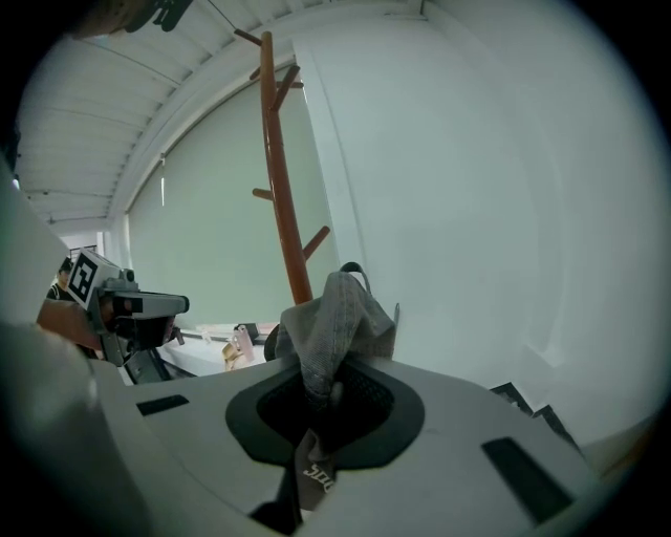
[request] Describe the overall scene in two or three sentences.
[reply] A wide fisheye view shows a white-walled room with a tall brown wooden coat stand in front of a pale green panel. Grey fabric hangs near the base of the stand, above a light grey surface with black parts in the foreground. On the left there is a dark mechanical device with a black-and-white square marker on it.
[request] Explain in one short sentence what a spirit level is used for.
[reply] A spirit level is used to check whether a surface is perfectly horizontal or vertical.
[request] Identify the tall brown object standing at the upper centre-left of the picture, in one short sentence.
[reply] It is a wooden coat stand with short pegs.
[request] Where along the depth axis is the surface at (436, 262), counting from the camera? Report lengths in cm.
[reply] I'd say 54.1 centimetres.
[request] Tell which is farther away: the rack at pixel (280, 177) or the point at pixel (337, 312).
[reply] My answer is the rack.
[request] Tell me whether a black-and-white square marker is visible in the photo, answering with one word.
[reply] Yes
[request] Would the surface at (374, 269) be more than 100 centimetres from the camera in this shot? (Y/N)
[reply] N
